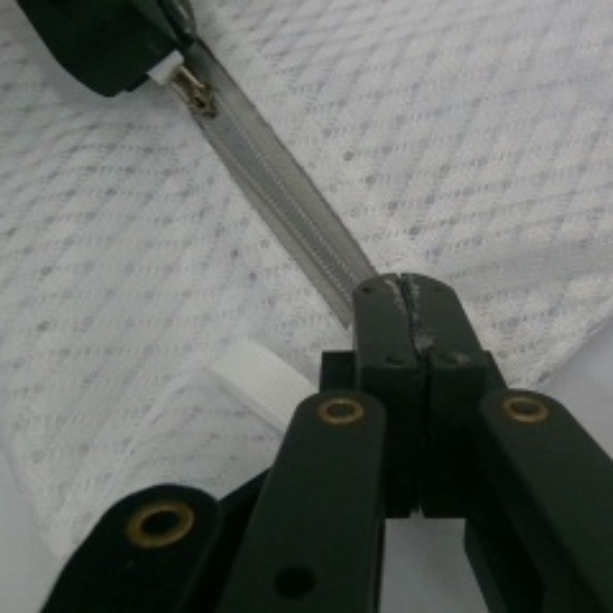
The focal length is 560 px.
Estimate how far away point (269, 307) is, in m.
0.11
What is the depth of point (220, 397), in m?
0.09
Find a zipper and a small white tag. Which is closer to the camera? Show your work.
Zipper: pixel (266, 172), depth ≈ 12.5 cm
Small white tag: pixel (261, 379), depth ≈ 9.0 cm
Compare the depths: 9.0 < 12.5
Closer to the camera: small white tag
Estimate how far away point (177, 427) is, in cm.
9.2
